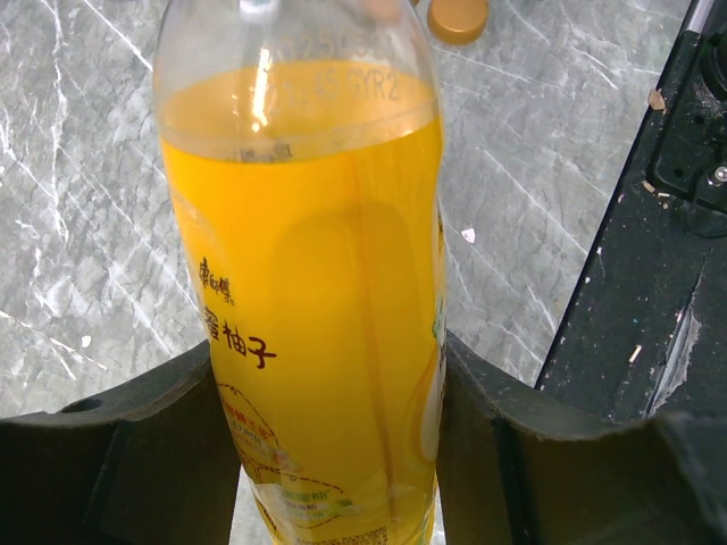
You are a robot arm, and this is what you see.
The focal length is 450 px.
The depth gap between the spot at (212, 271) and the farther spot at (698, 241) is 8.1 in.
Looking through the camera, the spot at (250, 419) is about 3.3 in away.
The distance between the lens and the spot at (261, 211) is 2.4 in.
